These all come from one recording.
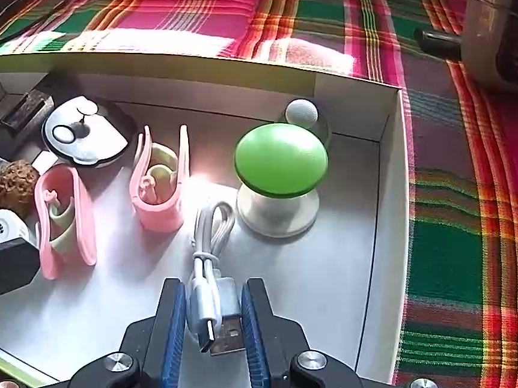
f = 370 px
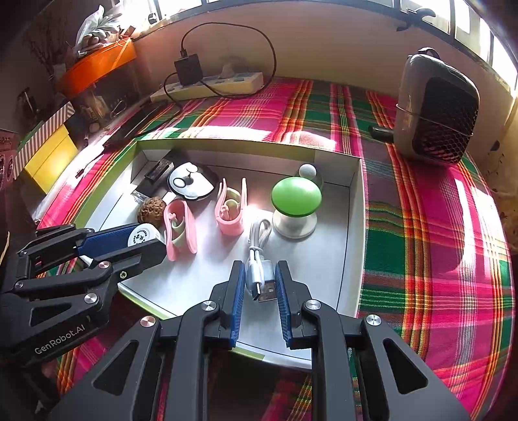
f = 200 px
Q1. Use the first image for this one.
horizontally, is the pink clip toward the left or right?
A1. Left.

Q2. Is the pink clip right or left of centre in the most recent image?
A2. Left.

